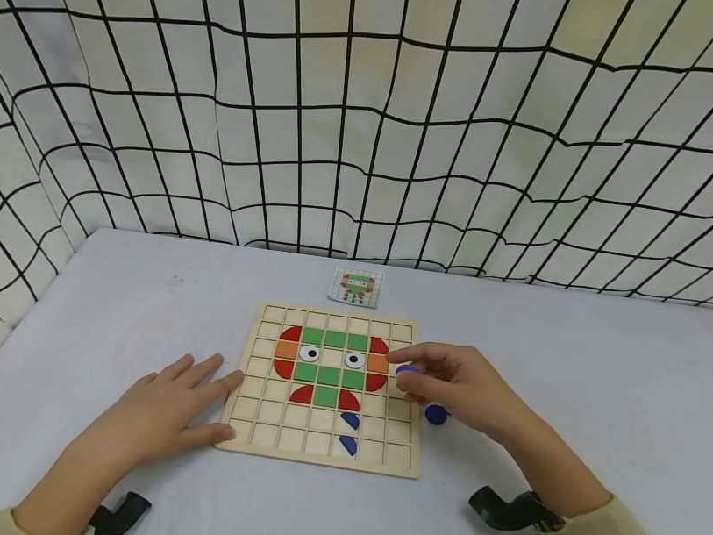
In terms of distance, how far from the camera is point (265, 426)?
0.463m

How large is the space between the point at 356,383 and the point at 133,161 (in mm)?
441

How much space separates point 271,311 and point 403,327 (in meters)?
0.183

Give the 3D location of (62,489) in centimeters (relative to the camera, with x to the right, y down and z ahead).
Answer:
(-22.8, 19.2, 31.2)

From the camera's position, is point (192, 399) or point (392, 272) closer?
point (192, 399)

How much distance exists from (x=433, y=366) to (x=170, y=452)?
0.893ft

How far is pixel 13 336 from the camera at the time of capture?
0.492m

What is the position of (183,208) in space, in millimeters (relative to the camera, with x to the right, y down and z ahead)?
(-261, -98, 629)

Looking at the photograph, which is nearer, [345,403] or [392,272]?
[345,403]

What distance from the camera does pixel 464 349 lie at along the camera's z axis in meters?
0.429

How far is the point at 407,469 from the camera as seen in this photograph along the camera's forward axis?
45.6 cm

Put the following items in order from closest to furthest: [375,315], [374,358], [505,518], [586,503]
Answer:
[586,503]
[505,518]
[374,358]
[375,315]

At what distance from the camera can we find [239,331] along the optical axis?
0.544 meters

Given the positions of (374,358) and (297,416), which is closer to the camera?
(297,416)

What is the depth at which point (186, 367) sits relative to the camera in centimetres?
48.0

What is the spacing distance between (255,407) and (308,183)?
0.334 m

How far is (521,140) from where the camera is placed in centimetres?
51.8

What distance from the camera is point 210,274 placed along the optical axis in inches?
24.30

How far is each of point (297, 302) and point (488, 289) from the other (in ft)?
0.971

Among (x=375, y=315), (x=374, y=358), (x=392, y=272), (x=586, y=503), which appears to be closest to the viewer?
(x=586, y=503)

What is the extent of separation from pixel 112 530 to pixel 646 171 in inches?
27.36

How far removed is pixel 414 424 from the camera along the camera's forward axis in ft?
1.613

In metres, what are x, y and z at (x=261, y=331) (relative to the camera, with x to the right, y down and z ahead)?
(-0.124, 0.093, 0.550)
